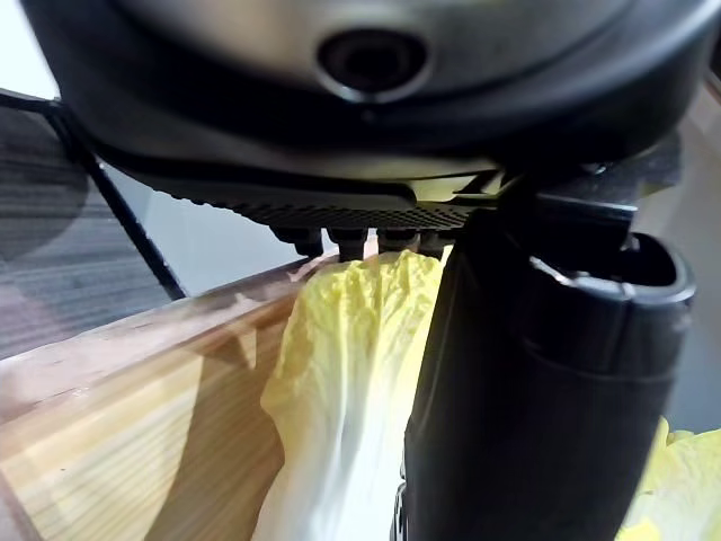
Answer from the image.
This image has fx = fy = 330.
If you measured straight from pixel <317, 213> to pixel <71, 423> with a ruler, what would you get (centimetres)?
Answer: 8.9 centimeters
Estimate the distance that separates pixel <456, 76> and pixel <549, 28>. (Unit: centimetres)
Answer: 1.1 centimeters
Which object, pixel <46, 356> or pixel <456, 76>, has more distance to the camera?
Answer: Pixel <46, 356>
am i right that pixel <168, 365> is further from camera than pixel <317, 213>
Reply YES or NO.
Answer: YES
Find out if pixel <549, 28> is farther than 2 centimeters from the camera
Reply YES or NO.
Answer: YES
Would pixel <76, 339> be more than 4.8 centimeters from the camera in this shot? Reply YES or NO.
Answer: YES
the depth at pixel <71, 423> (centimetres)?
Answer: 9.0 centimeters
